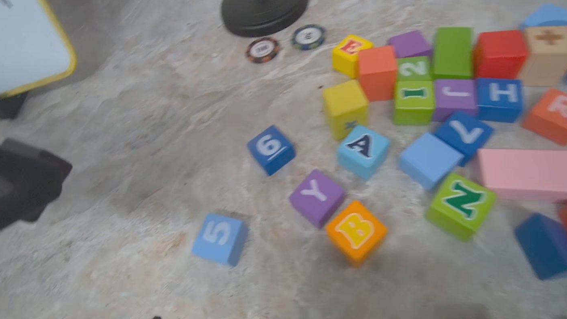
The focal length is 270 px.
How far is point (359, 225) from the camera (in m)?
0.176
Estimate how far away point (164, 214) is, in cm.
23.5
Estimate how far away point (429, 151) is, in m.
0.195
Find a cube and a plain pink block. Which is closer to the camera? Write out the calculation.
Cube: pixel (363, 151), depth ≈ 20.3 cm
Plain pink block: pixel (551, 176), depth ≈ 17.1 cm
Depths: 17.1 < 20.3
Closer to the camera: plain pink block
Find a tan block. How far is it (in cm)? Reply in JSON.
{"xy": [551, 43], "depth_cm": 20.3}
